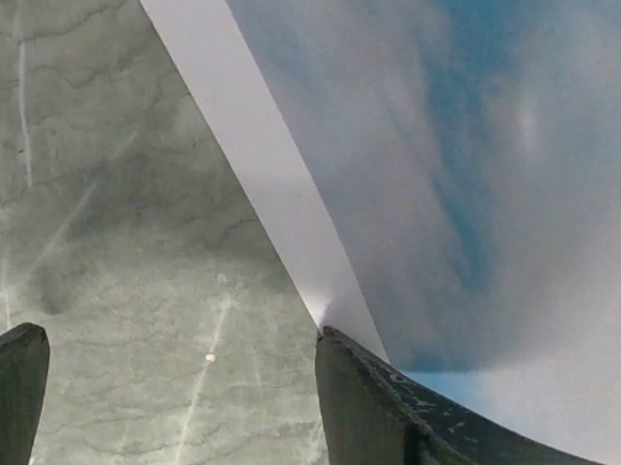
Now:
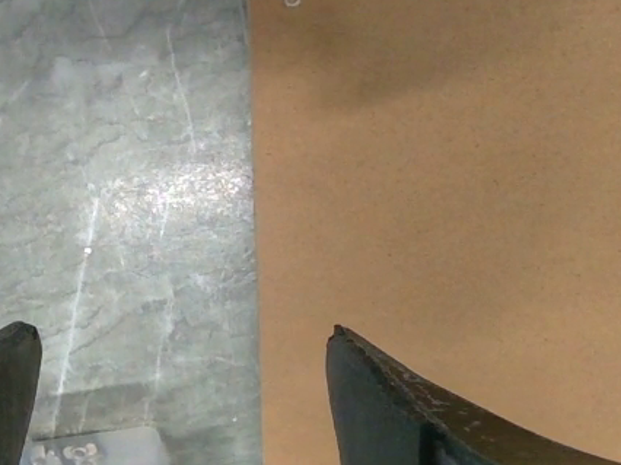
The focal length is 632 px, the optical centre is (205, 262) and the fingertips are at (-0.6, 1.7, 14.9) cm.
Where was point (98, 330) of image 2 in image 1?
[215, 449]
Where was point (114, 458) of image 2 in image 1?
out of view
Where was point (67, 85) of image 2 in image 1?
[197, 138]
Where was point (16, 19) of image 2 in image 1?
[124, 38]
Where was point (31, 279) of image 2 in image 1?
[129, 385]
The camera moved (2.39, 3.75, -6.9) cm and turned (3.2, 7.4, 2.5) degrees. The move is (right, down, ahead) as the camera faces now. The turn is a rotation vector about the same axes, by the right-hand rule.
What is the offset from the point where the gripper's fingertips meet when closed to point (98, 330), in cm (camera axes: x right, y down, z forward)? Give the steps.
In image 1: (215, 449)
Lens distortion: small
Without the rotation = (215, 449) rotated by (-3.2, -7.4, -2.5) degrees = (142, 490)
Parallax in y = 490 - 330 = 160 px
Pixels from centre = 490 - 262 = 228 px
Depth = (focal length · move down - pixels from centre · move ahead) / parallax = (632 · 3.75 - 228 · (-6.9)) / 160 = (2370 - (-1573.2)) / 160 = 3943.2 / 160 = 24.6 cm
Right of the camera = (x - centre x) · depth / focal length = (98 - 205) · 24.6 / 632 = -4.2 cm
Down from the camera = (y - centre y) · depth / focal length = (330 - 262) · 24.6 / 632 = 2.6 cm
Offset = (right, down, depth) - fingertips = (-4.2, 2.6, 24.6) - (-0.6, 1.7, 14.9) = (-3.6, 0.9, 9.7) cm
Between the fingers? no
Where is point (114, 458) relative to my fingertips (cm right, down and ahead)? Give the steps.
In image 1: out of view, so can't triangulate
Estimated depth ≈ 27.4 cm
Right of the camera = (x - centre x) · depth / focal length = (114 - 205) · 27.4 / 632 = -3.9 cm
Down from the camera = (y - centre y) · depth / focal length = (458 - 262) · 27.4 / 632 = 8.5 cm
Offset = (right, down, depth) - fingertips = (-3.9, 8.5, 27.4) - (-0.6, 1.7, 14.9) = (-3.3, 6.8, 12.5) cm
Between the fingers? no
